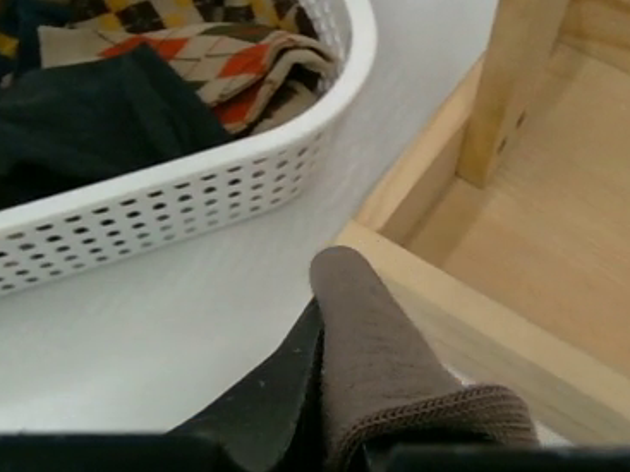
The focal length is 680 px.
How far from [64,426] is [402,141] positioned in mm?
225

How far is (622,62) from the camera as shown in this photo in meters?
0.392

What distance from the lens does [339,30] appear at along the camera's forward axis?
33.2 cm

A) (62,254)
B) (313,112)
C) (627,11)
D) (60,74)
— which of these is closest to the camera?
(313,112)

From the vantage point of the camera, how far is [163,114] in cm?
31.8

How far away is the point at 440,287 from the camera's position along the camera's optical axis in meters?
0.276

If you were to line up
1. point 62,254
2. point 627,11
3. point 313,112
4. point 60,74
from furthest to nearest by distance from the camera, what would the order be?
point 627,11 > point 60,74 > point 62,254 > point 313,112

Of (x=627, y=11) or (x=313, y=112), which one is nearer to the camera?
(x=313, y=112)

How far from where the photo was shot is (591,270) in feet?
1.077

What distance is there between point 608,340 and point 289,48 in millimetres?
212

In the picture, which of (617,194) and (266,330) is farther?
(617,194)

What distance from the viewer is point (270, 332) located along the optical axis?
32.2cm

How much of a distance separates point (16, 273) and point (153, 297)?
6.2 centimetres

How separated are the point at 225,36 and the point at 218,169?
13.2 cm

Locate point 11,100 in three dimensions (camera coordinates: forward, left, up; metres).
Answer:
(0.318, 0.141, 0.063)

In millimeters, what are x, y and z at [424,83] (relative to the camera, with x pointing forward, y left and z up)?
(403, -67, 93)

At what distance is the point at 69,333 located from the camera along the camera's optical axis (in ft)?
1.071

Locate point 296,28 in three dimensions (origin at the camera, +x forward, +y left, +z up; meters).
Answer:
(0.379, 0.010, 0.118)

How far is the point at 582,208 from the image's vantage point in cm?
34.8

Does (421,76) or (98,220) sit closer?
(98,220)

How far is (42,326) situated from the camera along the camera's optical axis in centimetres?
32.9

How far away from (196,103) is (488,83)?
14.3 cm

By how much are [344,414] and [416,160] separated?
0.773 ft
